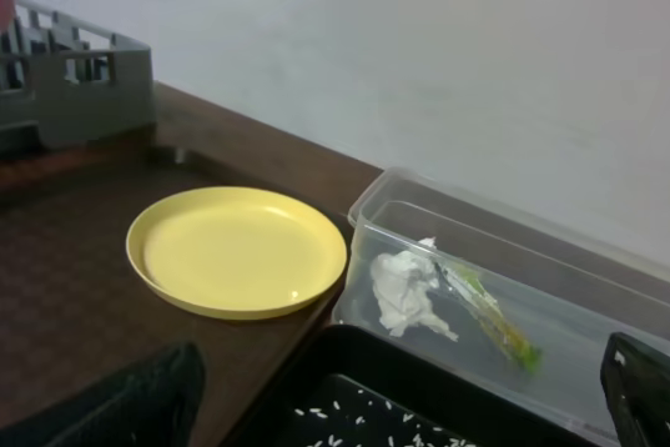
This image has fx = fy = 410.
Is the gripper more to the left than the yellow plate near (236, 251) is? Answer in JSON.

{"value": false}

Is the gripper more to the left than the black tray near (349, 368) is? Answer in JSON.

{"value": false}

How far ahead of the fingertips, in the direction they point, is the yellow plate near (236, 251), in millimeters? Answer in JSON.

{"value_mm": 255}

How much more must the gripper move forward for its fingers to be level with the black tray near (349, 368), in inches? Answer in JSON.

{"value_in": 5.8}

